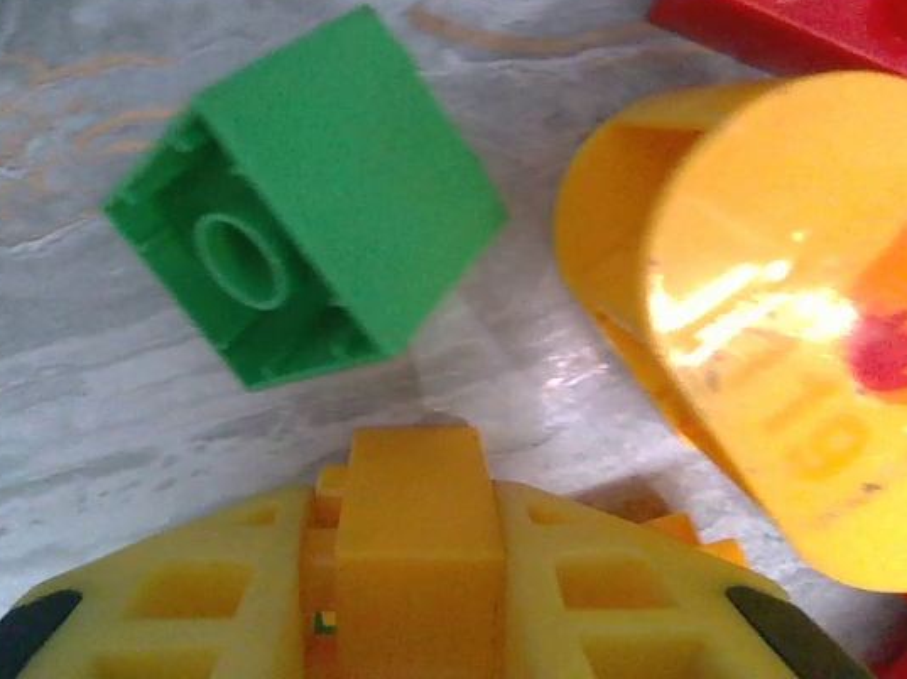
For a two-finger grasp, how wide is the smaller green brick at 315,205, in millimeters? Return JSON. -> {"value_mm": 41}
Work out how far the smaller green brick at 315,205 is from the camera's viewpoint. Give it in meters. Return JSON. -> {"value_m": 0.065}
